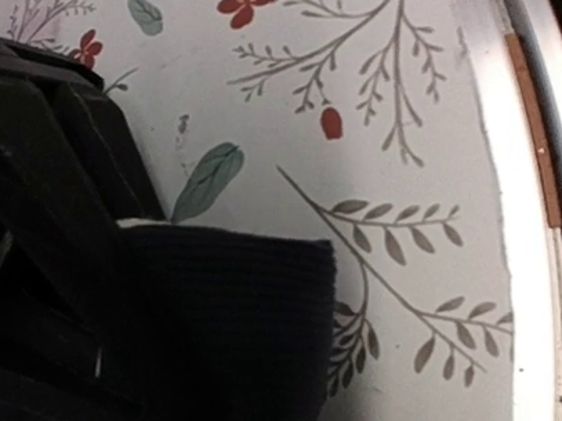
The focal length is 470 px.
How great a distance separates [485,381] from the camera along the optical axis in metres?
0.094

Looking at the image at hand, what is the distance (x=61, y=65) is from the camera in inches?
4.65

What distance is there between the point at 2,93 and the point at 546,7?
0.137 meters

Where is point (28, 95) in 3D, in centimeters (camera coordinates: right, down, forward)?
(-4.2, -2.0, 7.1)

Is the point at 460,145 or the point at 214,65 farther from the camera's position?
the point at 214,65

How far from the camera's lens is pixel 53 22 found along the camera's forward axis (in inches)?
6.32

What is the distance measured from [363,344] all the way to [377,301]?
0.034 feet

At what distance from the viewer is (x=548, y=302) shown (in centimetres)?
10.5

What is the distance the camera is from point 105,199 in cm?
10.3

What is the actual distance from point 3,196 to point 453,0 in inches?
4.35

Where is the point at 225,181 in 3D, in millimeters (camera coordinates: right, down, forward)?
(-14, -8, 123)

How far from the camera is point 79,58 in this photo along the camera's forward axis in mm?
151

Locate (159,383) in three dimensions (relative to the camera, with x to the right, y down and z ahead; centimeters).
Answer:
(-2.0, 2.9, 7.3)

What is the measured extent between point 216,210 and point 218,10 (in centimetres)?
6.1

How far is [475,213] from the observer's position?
101 millimetres

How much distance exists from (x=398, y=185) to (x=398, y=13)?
46mm

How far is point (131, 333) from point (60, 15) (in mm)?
145

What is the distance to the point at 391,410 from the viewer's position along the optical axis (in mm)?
100

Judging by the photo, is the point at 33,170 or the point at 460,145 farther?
the point at 460,145

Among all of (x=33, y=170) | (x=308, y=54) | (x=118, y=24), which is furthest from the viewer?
(x=118, y=24)

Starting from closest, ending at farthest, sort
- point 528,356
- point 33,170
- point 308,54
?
1. point 33,170
2. point 528,356
3. point 308,54

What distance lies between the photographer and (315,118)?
0.117 m
